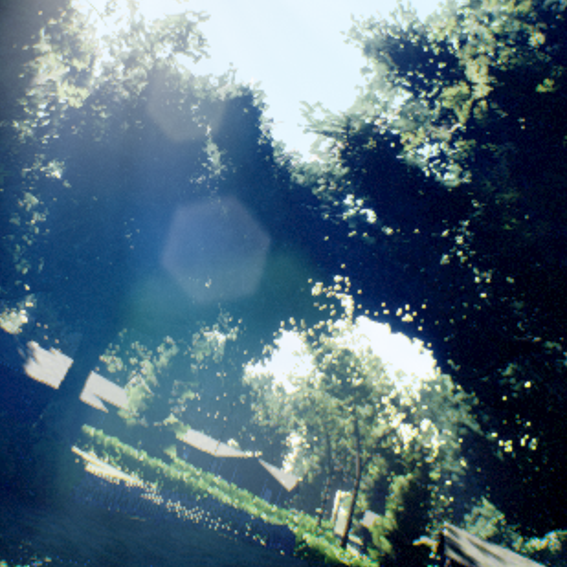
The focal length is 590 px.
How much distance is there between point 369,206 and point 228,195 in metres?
8.55

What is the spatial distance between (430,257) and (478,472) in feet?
55.5

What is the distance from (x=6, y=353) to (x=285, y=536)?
21.5 m

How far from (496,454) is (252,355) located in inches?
616

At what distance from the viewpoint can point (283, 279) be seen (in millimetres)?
38608

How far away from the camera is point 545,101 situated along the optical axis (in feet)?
73.4

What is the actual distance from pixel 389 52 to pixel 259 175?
10846mm

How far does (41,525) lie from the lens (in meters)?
18.8

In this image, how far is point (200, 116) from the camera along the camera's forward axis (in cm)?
3635

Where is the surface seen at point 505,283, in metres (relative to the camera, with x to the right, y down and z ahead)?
(8.31, -0.26, 24.29)

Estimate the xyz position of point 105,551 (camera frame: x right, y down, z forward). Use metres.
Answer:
(-5.67, 8.13, 19.73)

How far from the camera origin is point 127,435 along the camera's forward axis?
73717 mm

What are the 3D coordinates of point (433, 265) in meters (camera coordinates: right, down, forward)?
(6.40, -1.04, 27.08)

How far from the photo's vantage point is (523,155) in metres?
29.1

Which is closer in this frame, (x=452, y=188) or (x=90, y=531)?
(x=90, y=531)

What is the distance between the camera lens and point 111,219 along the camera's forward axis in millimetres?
36995

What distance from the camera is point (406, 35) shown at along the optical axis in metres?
30.5

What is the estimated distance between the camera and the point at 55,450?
73.5 feet

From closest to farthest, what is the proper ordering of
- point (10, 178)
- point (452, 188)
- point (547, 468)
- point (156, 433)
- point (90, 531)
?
point (90, 531)
point (452, 188)
point (10, 178)
point (547, 468)
point (156, 433)

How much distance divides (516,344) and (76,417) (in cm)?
3471

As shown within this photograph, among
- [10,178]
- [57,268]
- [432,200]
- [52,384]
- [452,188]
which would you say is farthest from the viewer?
[52,384]

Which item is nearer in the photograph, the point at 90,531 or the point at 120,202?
the point at 90,531

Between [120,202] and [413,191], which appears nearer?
[413,191]
